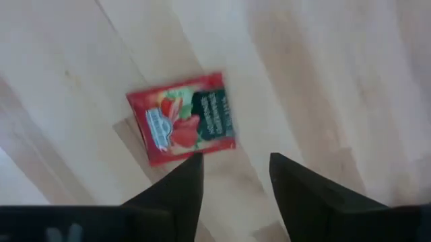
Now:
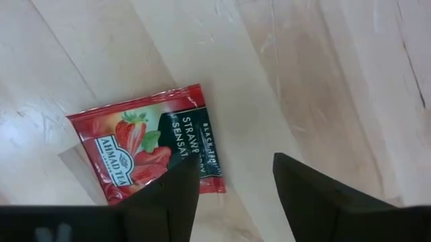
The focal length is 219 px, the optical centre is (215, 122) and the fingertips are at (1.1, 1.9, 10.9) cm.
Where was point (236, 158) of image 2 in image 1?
[244, 122]
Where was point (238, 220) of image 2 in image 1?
[244, 168]
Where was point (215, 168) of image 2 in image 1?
[229, 130]
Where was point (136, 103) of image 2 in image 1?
[176, 85]
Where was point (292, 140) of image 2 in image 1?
[280, 108]
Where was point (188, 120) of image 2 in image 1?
[212, 96]
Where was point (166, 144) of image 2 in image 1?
[196, 113]
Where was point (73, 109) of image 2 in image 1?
[128, 90]
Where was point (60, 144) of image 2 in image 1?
[115, 116]
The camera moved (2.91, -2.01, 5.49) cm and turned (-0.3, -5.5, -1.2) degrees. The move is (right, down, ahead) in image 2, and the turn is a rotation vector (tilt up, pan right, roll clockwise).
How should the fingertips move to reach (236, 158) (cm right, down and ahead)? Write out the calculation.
In image 1: (244, 122)
Lens distortion: small
Without the rotation = (244, 122) rotated by (0.3, 5.5, 1.2) degrees = (266, 122)
Disparity in y = 122 - 158 = -36 px
Pixels from centre = 122 - 122 = 0 px
Depth = (focal length · move down - pixels from centre · move ahead) / disparity = (219 · (-2.01) - 0 · 5.49) / (-36) = (-440.19 - 0) / (-36) = -440.19 / (-36) = 12.2 cm
Right of the camera = (x - centre x) · depth / focal length = (236 - 215) · 12.2 / 219 = 1.2 cm
Down from the camera = (y - centre y) · depth / focal length = (158 - 122) · 12.2 / 219 = 2.0 cm
Offset = (right, down, depth) - fingertips = (1.2, 2.0, 12.2) - (1.1, 1.9, 10.9) = (0.1, 0.1, 1.3) cm
Would closing now pinch that exact spot? maybe
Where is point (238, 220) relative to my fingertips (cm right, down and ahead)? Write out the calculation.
In image 1: (244, 168)
Lens distortion: small
Without the rotation = (244, 168) rotated by (0.3, 5.5, 1.2) degrees = (265, 168)
Disparity in y = 168 - 220 = -52 px
Pixels from centre = 168 - 122 = 46 px
Depth = (focal length · move down - pixels from centre · move ahead) / disparity = (219 · (-2.01) - 46 · 5.49) / (-52) = (-440.19 - 252.54) / (-52) = -692.73 / (-52) = 13.3 cm
Right of the camera = (x - centre x) · depth / focal length = (238 - 215) · 13.3 / 219 = 1.4 cm
Down from the camera = (y - centre y) · depth / focal length = (220 - 122) · 13.3 / 219 = 6.0 cm
Offset = (right, down, depth) - fingertips = (1.4, 6.0, 13.3) - (1.1, 1.9, 10.9) = (0.3, 4.1, 2.4) cm
Would closing now pinch that exact spot? no
